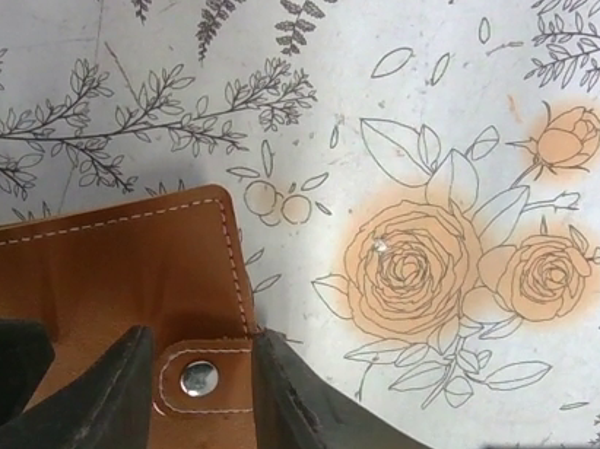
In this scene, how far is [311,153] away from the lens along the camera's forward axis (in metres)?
0.174

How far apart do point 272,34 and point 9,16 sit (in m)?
0.067

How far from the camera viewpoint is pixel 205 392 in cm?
15.8

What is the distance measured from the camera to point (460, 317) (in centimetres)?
19.2

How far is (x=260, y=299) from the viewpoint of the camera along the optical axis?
177 mm

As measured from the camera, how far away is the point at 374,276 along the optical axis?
18.4 cm

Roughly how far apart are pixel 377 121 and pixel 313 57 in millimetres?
24

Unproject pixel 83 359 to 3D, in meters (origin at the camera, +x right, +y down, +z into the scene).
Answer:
(-0.055, 0.034, 0.152)

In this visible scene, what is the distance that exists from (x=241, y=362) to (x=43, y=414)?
76 mm

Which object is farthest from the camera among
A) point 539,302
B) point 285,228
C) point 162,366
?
point 539,302

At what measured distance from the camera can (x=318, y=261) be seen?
179 millimetres

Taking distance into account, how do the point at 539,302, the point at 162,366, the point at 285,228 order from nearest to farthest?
the point at 162,366 → the point at 285,228 → the point at 539,302

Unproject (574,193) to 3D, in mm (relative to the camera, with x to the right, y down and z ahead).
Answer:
(77, -8, 194)

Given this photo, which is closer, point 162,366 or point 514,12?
point 162,366

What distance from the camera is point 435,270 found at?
0.616ft

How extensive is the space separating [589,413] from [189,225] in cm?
14.1

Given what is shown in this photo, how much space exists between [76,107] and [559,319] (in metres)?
0.152

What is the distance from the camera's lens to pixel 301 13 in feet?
0.552

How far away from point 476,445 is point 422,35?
0.401 feet

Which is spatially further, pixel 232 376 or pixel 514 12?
pixel 514 12

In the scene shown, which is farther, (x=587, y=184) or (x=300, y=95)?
(x=587, y=184)

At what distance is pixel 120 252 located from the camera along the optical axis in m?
0.150

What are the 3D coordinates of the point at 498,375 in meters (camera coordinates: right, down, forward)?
(0.059, 0.046, 0.198)
